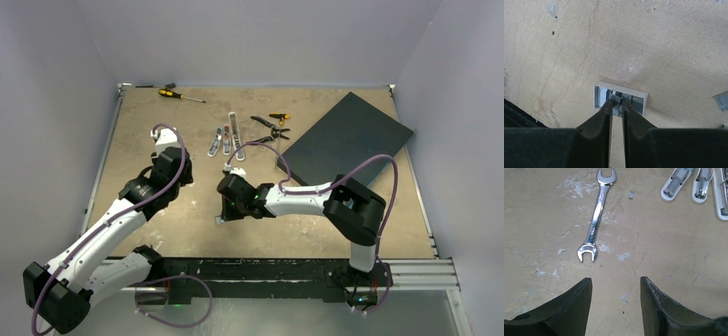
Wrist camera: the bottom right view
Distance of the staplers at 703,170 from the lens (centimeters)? 30.8 cm, roughly.
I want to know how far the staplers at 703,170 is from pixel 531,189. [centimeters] Approximately 30.3 cm.
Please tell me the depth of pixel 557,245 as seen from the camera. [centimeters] 31.7 cm.
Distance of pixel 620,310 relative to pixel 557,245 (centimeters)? Straight line: 15.1 cm.
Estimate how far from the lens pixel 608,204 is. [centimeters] Its depth is about 32.4 cm.
